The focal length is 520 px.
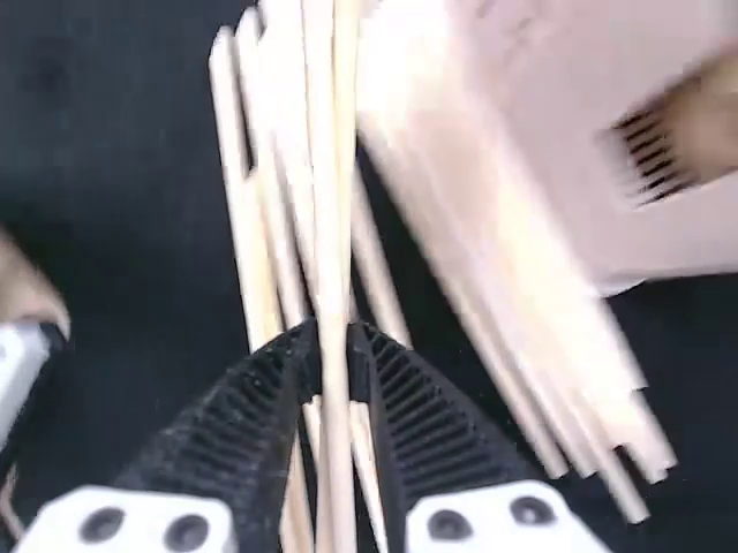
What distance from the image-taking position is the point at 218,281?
19.0 centimetres

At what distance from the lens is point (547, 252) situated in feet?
0.621

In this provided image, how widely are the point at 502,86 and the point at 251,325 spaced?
4.60 inches

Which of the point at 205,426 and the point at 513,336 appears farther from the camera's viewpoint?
the point at 513,336

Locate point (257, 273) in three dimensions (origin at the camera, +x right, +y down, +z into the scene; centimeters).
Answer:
(-3.8, 0.2, 19.0)

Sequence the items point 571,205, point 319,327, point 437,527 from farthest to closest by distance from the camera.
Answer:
point 571,205
point 319,327
point 437,527

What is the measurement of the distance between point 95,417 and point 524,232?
0.166m

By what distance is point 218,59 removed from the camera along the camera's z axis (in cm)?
19.7

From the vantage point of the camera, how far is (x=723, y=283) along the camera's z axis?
192mm

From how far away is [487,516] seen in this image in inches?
3.03

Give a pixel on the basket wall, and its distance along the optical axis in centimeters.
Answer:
(554, 138), 15.8 centimeters

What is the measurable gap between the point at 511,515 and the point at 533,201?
133 mm

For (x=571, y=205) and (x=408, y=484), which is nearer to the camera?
(x=408, y=484)

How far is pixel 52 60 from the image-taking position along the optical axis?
196 millimetres

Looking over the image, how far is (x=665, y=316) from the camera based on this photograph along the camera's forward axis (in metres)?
0.191

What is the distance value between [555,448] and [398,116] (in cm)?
13.2

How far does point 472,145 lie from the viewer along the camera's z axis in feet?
0.633

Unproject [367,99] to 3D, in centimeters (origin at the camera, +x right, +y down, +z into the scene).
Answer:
(0.2, -6.3, 19.4)
